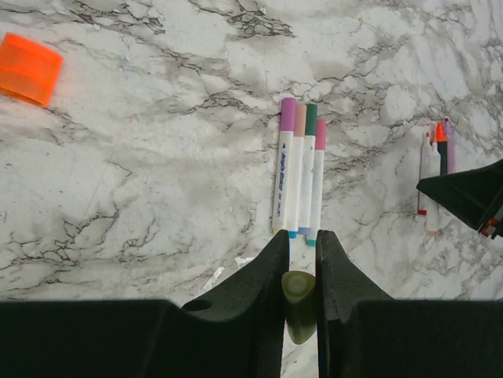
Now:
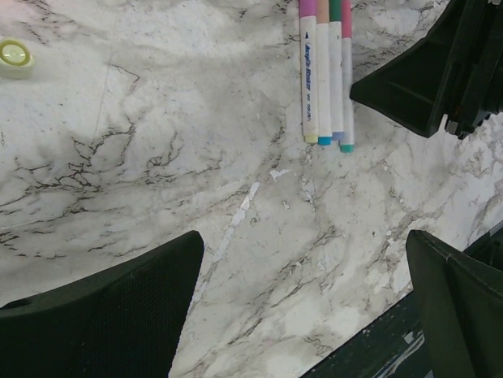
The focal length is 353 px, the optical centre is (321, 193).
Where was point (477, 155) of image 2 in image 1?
[443, 254]
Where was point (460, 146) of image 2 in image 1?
[425, 245]
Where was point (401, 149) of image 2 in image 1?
[365, 245]
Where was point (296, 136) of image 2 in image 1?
[264, 228]
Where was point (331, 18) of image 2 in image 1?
[306, 132]
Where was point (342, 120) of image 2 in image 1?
[309, 217]
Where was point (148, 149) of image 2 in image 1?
[127, 232]
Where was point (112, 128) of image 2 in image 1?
[99, 213]
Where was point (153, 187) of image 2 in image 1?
[125, 265]
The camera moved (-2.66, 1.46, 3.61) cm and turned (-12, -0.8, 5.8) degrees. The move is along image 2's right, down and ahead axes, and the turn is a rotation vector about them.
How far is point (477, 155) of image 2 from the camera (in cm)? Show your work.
In image 1: (443, 254)
Lens distortion: small
With the camera's turn undone = (443, 254) rotated by (12, 0.8, -5.8) degrees = (449, 167)
Shift in x = 449 - 477 = -28 px
Pixels from centre = 449 - 321 = 128 px
Depth = (focal length × move right - pixels from centre × move ahead) / shift = (353 × (-2.66) - 128 × 3.61) / (-28) = (-938.98 - 462.08) / (-28) = -1401.06 / (-28) = 50.0 cm
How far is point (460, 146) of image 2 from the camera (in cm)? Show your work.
In image 1: (425, 245)
Lens distortion: small
With the camera's turn undone = (425, 245) rotated by (12, 0.8, -5.8) degrees = (431, 160)
Shift in x = 431 - 460 = -29 px
Pixels from centre = 431 - 321 = 110 px
Depth = (focal length × move right - pixels from centre × move ahead) / shift = (353 × (-2.66) - 110 × 3.61) / (-29) = (-938.98 - 397.1) / (-29) = -1336.08 / (-29) = 46.1 cm
